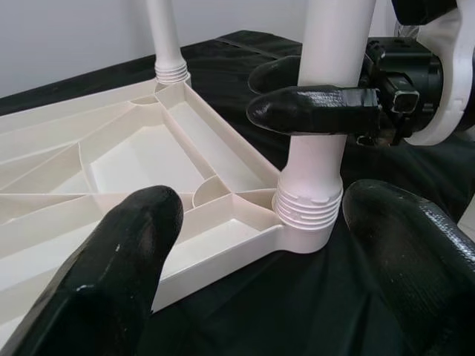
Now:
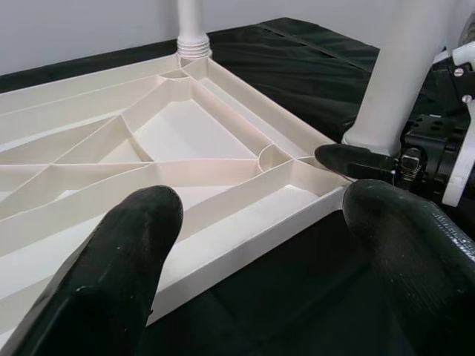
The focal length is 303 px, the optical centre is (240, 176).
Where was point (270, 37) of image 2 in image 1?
[227, 49]
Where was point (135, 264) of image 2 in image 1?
on the gripper
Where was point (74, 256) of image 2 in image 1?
on the gripper
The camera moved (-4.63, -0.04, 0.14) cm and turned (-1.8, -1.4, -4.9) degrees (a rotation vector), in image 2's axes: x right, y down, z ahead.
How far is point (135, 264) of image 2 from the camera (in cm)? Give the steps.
Match in image 1: it moves with the camera, so can't triangulate
Depth: about 6.6 cm
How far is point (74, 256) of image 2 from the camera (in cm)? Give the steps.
Match in image 1: it moves with the camera, so can't triangulate
Depth: about 6.5 cm
